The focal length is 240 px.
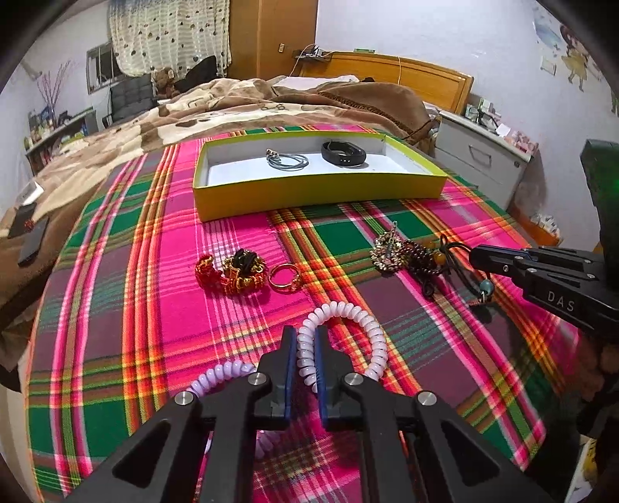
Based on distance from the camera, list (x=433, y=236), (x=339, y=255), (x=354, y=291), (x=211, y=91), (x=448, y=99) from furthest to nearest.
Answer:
(x=211, y=91), (x=448, y=99), (x=433, y=236), (x=339, y=255), (x=354, y=291)

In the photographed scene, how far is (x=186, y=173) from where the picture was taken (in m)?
0.264

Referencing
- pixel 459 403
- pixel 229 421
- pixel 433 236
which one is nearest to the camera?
pixel 229 421

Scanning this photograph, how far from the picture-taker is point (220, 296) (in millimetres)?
145

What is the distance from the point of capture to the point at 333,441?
3.60 inches

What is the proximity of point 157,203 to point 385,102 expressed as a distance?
954 millimetres

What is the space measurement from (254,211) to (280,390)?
0.164 meters

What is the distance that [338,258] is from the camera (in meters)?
0.174

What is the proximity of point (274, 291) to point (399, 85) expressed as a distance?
41.80 inches

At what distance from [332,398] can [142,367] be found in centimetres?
11.1

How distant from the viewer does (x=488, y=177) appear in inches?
25.85

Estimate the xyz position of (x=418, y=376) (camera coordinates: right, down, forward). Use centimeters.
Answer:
(6.4, 6.0, 11.5)

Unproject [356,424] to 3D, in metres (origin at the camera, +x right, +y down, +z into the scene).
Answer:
(0.016, 0.048, 0.062)

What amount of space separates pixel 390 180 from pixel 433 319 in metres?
0.146

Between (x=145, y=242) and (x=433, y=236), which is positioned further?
(x=433, y=236)

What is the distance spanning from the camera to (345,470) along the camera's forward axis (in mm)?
81

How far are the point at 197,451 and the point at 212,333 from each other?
0.082 meters

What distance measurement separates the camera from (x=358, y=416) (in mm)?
61

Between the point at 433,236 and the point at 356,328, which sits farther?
the point at 433,236

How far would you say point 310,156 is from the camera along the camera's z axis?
29.9 cm

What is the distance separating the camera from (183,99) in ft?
3.139

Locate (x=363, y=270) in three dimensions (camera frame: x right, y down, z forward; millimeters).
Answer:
(41, 0, 168)

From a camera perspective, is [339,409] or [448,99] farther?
[448,99]
